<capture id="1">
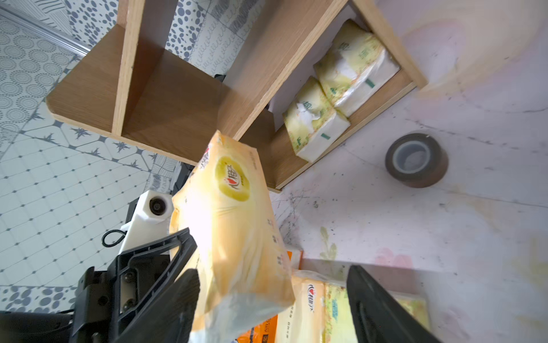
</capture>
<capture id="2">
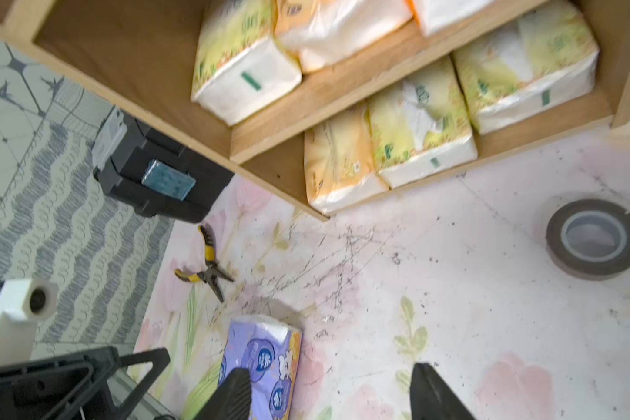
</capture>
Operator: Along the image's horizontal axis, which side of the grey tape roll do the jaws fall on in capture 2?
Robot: left
